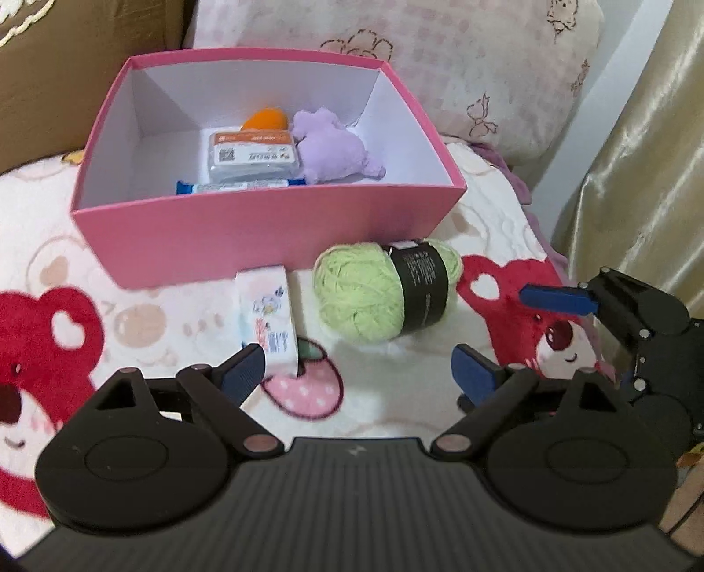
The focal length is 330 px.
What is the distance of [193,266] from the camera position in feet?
0.748

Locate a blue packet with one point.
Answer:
(240, 187)

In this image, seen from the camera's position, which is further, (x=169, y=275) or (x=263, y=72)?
(x=263, y=72)

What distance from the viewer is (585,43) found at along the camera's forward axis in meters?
0.341

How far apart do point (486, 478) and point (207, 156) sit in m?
0.362

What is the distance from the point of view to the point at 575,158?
705mm

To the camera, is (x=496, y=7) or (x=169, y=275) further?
(x=496, y=7)

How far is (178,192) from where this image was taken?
0.261 meters

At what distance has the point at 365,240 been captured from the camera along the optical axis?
0.269 m

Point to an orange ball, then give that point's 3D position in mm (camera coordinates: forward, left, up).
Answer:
(266, 120), at (321, 96, 164)

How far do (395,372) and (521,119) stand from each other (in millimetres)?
442

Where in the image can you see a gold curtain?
[638, 154]

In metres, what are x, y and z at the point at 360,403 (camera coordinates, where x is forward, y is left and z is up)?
(0.243, -0.004, -0.103)

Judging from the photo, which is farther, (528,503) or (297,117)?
(297,117)

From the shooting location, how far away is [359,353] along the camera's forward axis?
26.5cm

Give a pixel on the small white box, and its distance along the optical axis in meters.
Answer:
(266,317), 0.240 meters

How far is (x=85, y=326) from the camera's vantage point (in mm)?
200

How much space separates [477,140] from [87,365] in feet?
1.848

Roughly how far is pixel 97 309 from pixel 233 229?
0.482ft

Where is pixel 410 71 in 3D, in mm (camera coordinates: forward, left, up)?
(354, -69, 252)

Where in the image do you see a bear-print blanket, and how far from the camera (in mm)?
[145,317], 225 mm

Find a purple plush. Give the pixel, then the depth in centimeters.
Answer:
(330, 148), 32.6 centimeters

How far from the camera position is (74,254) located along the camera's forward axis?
21.9 cm
